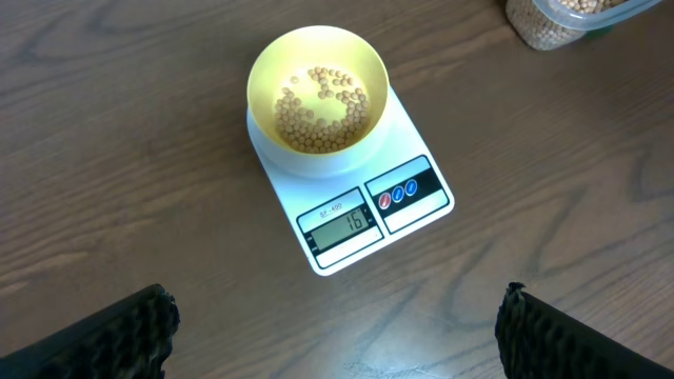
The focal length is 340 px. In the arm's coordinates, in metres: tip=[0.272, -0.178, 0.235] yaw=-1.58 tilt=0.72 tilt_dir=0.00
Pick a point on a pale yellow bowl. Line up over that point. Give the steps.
Pale yellow bowl: pixel (323, 46)
Spot straight below the gripper: (339, 290)
Error right in the picture ≈ -0.016 m
Error up in the picture ≈ 0.215 m
Picture right, in the arm's axes = (cos(yaw), sin(yaw)) = (cos(-1.58), sin(-1.58)) = (-0.009, -1.000)
Picture up, in the arm's axes = (-sin(yaw), cos(yaw)) = (1.000, -0.009)
Move = error right × picture right + error up × picture up = -0.016 × (-0.009, -1.000) + 0.215 × (1.000, -0.009) = (0.215, 0.014) m
Goal = tip + move = (0.272, -0.178) + (0.215, 0.014) = (0.487, -0.164) m
Length of the move = √(0.215² + 0.014²) = 0.215 m
Already lined up (within 0.02 m)? 0.215 ≥ 0.02, so no
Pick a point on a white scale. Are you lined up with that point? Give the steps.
White scale: pixel (356, 210)
Spot straight below the gripper: (339, 290)
Error right in the picture ≈ 0.015 m
Error up in the picture ≈ 0.074 m
Picture right, in the arm's axes = (cos(yaw), sin(yaw)) = (cos(-1.58), sin(-1.58)) = (-0.009, -1.000)
Picture up, in the arm's axes = (-sin(yaw), cos(yaw)) = (1.000, -0.009)
Move = error right × picture right + error up × picture up = 0.015 × (-0.009, -1.000) + 0.074 × (1.000, -0.009) = (0.074, -0.016) m
Goal = tip + move = (0.272, -0.178) + (0.074, -0.016) = (0.346, -0.194) m
Length of the move = √(0.074² + (-0.016)²) = 0.076 m
Lined up (within 0.02 m)? 0.076 ≥ 0.02, so no
